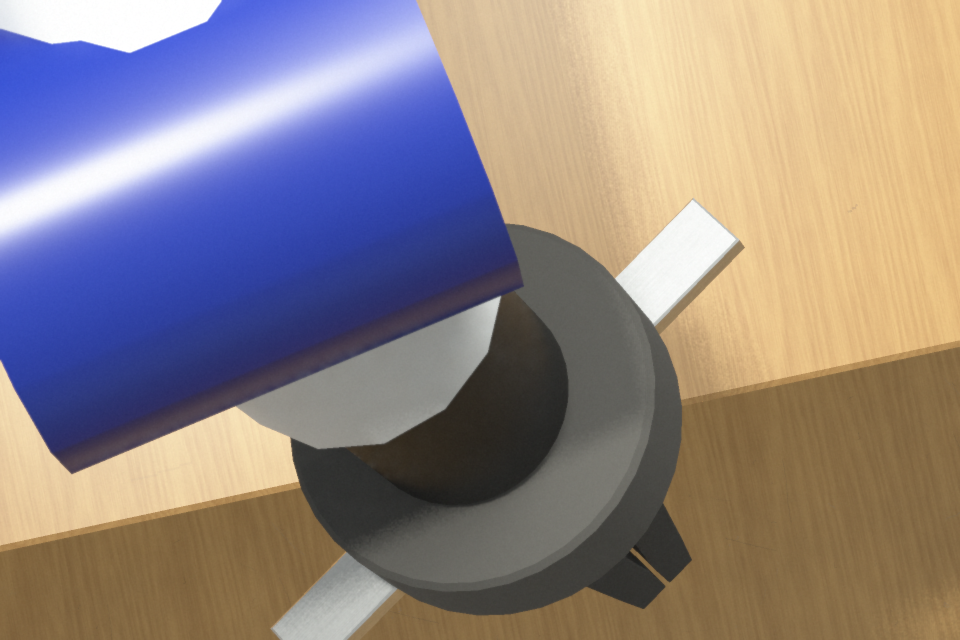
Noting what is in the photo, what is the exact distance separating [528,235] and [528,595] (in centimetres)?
7.6

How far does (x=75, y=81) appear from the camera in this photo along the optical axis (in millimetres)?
502

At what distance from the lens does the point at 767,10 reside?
977mm

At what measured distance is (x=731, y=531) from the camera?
1.73m

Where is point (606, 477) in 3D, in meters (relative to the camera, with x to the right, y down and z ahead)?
(0.026, 0.032, 0.643)

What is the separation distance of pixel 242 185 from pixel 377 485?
0.565ft

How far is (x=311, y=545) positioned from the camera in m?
1.73

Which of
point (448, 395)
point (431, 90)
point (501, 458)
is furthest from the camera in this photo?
point (501, 458)

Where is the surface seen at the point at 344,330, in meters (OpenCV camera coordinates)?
(-0.022, 0.002, 0.516)

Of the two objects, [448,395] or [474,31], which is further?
[474,31]

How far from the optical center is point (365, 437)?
1.911 feet

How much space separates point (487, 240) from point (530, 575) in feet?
0.48

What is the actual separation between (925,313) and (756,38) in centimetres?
10.0

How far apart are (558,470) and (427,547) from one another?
0.103 feet

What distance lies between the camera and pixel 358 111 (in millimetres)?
497

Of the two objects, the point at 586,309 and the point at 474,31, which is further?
the point at 474,31

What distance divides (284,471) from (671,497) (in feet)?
2.57

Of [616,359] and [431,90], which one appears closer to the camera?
[431,90]

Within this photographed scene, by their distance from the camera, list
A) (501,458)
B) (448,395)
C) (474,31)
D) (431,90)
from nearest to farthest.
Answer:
1. (431,90)
2. (448,395)
3. (501,458)
4. (474,31)

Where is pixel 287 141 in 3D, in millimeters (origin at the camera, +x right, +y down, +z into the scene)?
(-30, -28, 497)

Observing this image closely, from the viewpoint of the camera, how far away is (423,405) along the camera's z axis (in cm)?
57.9

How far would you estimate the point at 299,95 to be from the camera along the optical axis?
0.50m

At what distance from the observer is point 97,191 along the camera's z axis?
49.6 centimetres
